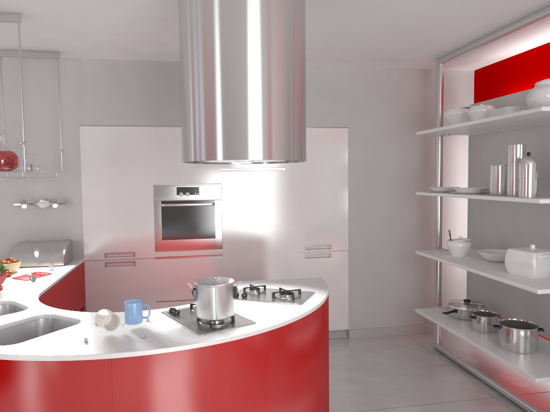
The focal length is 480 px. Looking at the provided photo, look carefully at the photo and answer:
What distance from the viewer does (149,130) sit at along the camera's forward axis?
13.7ft

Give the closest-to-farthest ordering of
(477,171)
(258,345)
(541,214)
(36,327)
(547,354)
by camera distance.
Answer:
(258,345), (36,327), (547,354), (541,214), (477,171)

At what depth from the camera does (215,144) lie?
220cm

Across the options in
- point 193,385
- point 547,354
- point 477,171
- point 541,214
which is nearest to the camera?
point 193,385

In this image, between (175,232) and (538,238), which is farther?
(175,232)

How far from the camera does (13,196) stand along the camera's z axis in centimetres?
401

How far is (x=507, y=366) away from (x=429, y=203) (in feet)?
5.25

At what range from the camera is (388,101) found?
179 inches

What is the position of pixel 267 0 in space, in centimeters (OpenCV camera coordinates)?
(-4, -94, 216)

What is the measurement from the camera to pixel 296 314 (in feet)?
7.88

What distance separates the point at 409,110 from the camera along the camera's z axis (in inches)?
181

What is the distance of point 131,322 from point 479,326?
256 centimetres

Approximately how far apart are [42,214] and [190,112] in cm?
244

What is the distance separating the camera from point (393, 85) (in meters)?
4.55

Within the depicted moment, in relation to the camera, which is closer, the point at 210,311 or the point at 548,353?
the point at 210,311

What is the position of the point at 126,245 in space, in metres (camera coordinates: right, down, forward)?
(-1.31, 0.35, 4.19)

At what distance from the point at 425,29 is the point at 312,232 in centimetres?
200

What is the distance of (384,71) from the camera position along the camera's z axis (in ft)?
14.8

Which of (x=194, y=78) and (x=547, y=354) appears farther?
(x=547, y=354)

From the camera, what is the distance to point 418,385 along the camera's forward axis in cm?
357

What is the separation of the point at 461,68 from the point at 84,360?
4218mm

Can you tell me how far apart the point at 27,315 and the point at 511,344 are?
2905 millimetres

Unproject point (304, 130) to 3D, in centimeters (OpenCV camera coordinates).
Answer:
(15, -38, 240)
